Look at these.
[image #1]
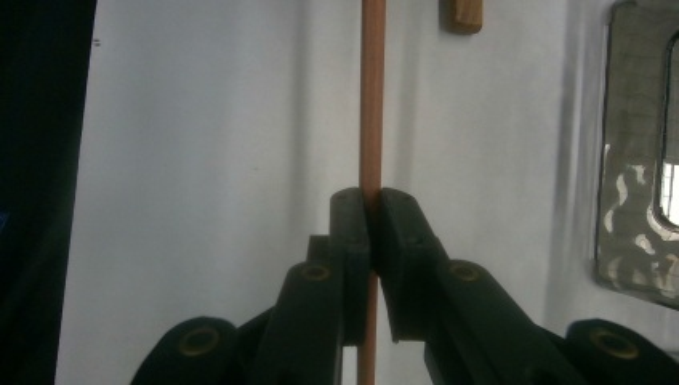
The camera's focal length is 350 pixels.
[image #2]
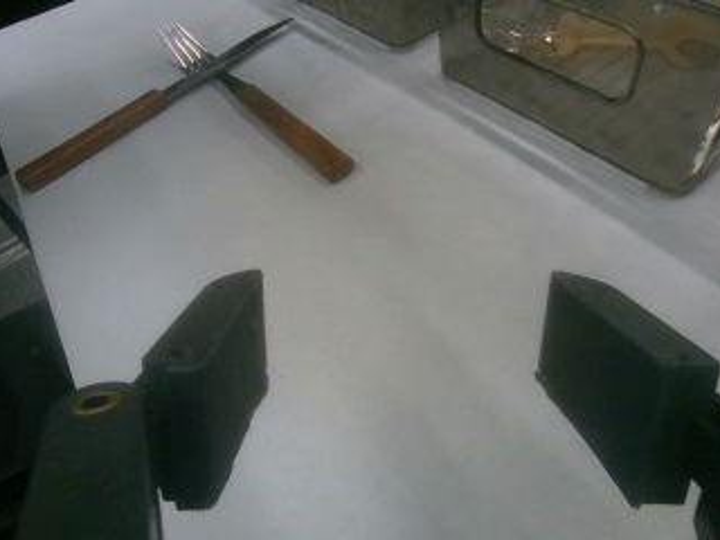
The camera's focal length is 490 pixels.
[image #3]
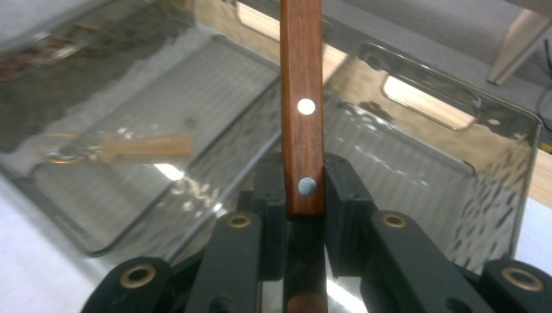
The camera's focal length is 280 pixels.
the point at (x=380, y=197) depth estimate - 258 millimeters
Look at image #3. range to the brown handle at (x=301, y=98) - 82 millimeters
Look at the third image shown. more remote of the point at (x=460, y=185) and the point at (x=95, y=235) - the point at (x=460, y=185)
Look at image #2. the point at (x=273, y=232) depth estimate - 231 millimeters
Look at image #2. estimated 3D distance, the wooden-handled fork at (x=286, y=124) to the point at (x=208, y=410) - 223 millimeters
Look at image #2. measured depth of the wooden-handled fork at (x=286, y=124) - 266 millimeters
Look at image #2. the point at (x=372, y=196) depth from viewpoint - 234 millimeters
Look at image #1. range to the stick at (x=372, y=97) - 85 millimeters
